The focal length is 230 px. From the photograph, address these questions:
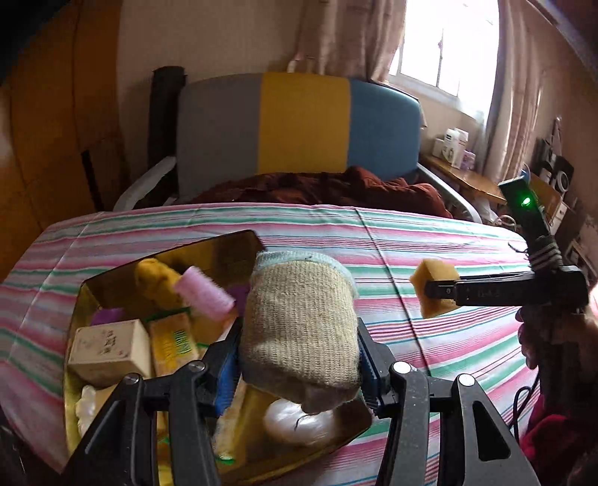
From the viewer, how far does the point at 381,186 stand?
67.6 centimetres

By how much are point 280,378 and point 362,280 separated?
269 millimetres

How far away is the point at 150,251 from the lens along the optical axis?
0.350 metres

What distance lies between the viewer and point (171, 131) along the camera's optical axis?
835 millimetres

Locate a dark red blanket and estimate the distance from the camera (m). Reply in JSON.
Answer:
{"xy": [336, 186], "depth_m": 0.791}

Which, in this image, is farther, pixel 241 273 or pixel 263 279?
pixel 241 273

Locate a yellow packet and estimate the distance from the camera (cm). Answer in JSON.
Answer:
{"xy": [175, 342], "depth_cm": 20.9}

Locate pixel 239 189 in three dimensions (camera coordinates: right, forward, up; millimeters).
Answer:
(-179, 664, 221)

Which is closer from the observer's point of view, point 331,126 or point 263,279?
point 263,279

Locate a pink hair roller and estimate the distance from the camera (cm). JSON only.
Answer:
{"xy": [203, 294], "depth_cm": 22.5}

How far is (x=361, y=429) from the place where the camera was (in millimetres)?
137

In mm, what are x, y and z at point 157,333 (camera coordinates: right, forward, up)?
(-157, 214, -81)

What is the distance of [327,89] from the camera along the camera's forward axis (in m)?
0.769

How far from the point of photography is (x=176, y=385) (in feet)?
0.205

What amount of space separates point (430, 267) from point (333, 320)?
187 mm

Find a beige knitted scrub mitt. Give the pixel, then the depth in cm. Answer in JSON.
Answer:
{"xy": [299, 321], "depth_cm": 9.1}

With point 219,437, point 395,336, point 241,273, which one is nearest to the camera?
point 219,437

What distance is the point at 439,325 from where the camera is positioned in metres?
0.272

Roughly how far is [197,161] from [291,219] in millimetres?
703

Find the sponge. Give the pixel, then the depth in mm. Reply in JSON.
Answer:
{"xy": [435, 270], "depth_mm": 222}

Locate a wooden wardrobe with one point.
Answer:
(56, 131)

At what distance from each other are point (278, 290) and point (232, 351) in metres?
0.033

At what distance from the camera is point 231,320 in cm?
24.0
